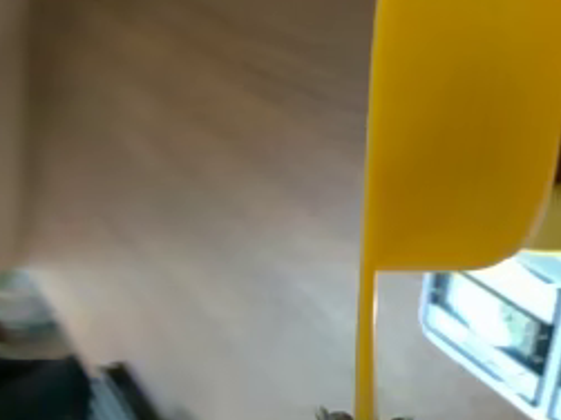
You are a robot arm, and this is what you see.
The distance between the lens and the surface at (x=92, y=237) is 76 cm.
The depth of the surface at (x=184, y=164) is 57 cm.
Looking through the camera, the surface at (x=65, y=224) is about 83 cm away.
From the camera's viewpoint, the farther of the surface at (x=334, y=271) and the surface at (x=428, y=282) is the surface at (x=334, y=271).
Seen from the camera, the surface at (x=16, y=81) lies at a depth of 94 cm.
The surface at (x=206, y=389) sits 57 cm from the camera.
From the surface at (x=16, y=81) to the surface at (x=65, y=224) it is 22 cm.
